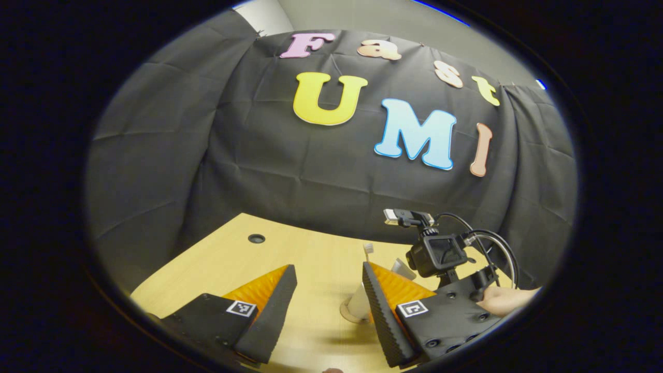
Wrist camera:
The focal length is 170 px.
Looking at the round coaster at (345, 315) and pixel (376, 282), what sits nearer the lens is pixel (376, 282).
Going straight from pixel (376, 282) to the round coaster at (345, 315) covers 11 inches.
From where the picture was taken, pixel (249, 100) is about 29 inches away.
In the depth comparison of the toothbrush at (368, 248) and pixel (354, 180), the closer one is the toothbrush at (368, 248).
